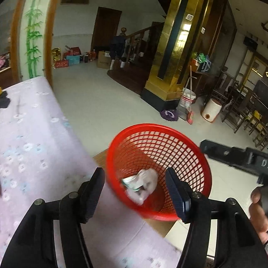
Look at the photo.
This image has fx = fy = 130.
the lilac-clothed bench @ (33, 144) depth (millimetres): 211
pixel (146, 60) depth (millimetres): 2542
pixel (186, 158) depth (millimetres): 286
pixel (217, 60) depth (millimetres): 2782
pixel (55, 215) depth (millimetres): 57
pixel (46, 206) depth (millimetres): 59
